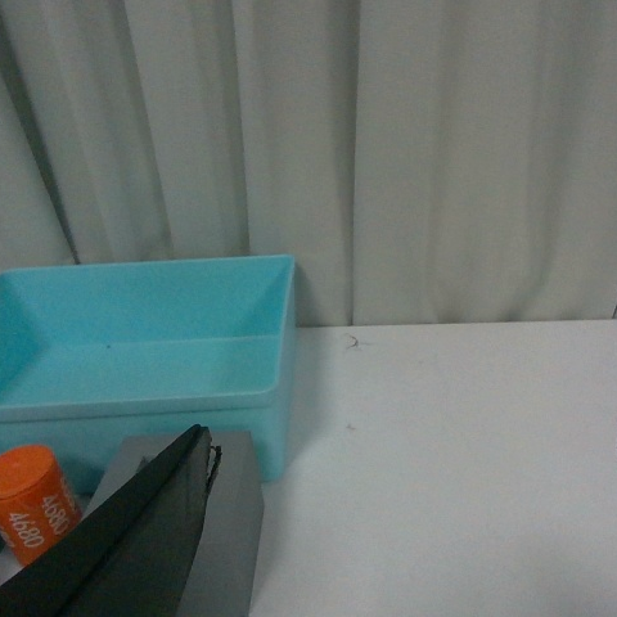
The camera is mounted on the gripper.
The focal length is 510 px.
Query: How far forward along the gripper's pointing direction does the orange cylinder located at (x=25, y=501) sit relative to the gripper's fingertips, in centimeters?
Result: 14.2 cm.
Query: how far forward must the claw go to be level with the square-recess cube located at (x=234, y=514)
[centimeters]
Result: Around 12.5 cm forward.
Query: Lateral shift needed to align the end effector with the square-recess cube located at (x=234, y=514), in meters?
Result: It's 0.080 m left.
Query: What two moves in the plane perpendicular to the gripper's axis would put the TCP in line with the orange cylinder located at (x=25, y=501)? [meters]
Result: Move the gripper 0.219 m left and 0.194 m down.
